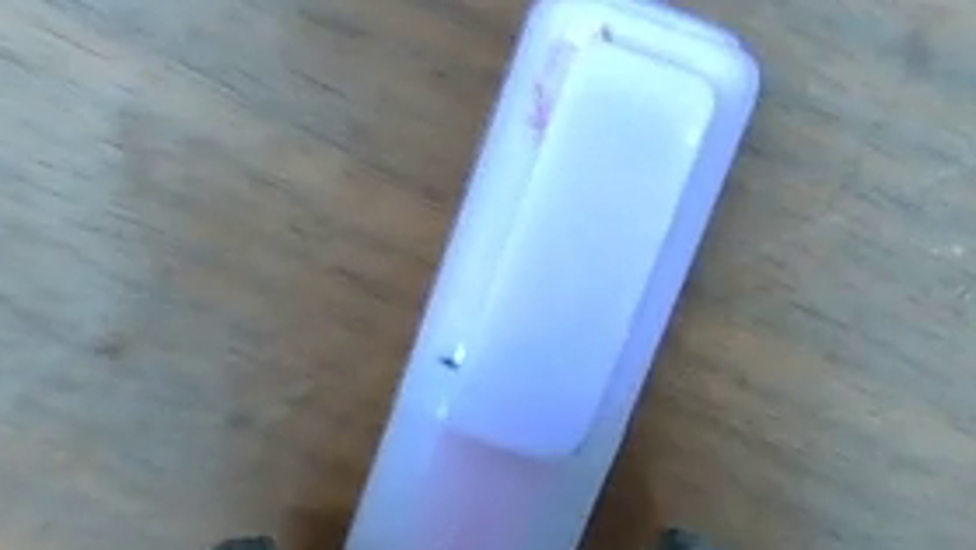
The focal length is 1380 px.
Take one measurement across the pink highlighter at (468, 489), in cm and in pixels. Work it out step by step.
Real span ≈ 2.3 cm
Edge pixels: (379, 456), (578, 531)
Span in the image = √((578 − 379)² + (531 − 456)²) = 213 px
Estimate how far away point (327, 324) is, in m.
0.154
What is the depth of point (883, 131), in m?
0.145
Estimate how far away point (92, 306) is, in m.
0.155
